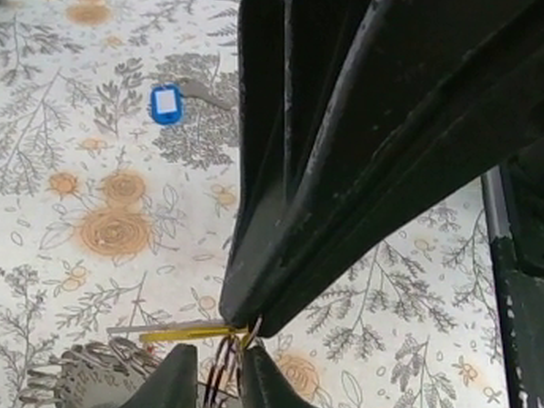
Please give distance of the spot at pixel column 449, row 70 from the spot at pixel column 484, row 351. I need it in inches. A rough figure will do. Tell me briefly. Answer: Best guess: 11 inches.
Estimate the distance between the camera and the spot at pixel column 49, row 90. I need it in inches. A rough figure will do. Tell me briefly. Answer: I'd estimate 18 inches.
closer one? the spot at pixel column 312, row 138 / the spot at pixel column 177, row 158
Answer in a sentence. Answer: It looks like the spot at pixel column 312, row 138 is nearer.
What's the distance to the spot at pixel column 449, row 70 from the camera position? I need it in inches. A rough figure will do. Tell me briefly. Answer: 4 inches.
What is the depth value of the spot at pixel column 484, row 351? I need it in inches. A rough figure will do. Tell me briefly. Answer: It's 13 inches away.
Give the depth of the spot at pixel column 383, row 283 relative to the camera. I need it in inches. A rough figure will do. Tell me briefly. Answer: Estimated at 15 inches.
What's the z-distance of the spot at pixel column 464, row 122 from the camera? I need it in inches. A rough figure will do. Tell me briefly. Answer: Maybe 4 inches.
